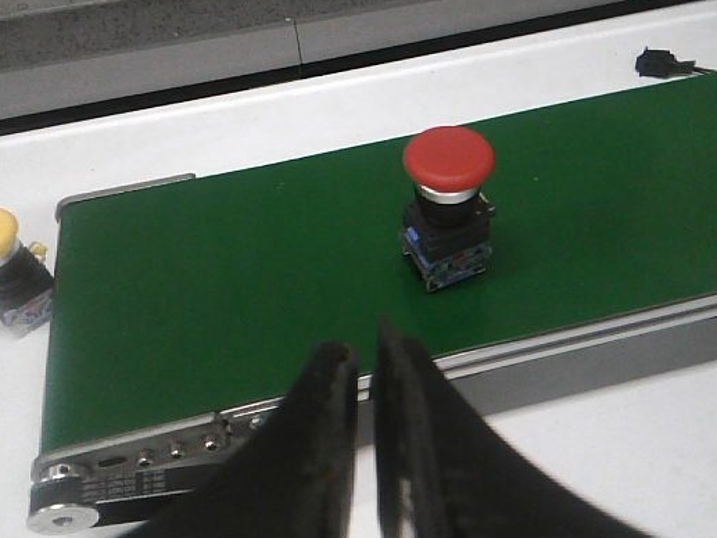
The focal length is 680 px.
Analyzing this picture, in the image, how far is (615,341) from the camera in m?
0.331

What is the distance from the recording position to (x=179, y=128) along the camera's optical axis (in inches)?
20.78

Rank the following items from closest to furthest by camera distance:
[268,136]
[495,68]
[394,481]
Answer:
[394,481], [268,136], [495,68]

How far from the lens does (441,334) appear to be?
1.042ft

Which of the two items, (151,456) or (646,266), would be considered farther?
(646,266)

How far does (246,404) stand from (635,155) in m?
0.249

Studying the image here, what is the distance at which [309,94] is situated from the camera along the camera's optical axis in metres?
0.543

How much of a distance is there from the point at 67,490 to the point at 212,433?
60mm

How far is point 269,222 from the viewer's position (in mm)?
369

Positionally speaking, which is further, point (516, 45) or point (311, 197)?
point (516, 45)

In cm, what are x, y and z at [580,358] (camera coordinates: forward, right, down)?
(33.7, 10.9, 4.4)

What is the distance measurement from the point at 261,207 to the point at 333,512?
0.304m

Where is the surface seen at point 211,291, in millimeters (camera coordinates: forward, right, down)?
(343, -74, 11)

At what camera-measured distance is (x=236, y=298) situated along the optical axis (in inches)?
13.38

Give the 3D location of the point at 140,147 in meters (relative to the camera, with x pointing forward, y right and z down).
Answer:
(0.517, -0.166, -0.093)

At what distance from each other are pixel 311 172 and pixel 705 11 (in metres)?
0.409

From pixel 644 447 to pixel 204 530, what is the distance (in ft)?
1.090

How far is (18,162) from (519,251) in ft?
1.264

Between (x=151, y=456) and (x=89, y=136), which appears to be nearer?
(x=151, y=456)

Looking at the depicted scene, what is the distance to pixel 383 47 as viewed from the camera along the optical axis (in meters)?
0.559

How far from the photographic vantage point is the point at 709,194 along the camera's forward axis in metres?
0.357

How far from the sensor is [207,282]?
347 millimetres

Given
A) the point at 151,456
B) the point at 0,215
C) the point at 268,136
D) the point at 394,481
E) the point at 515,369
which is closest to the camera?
the point at 394,481
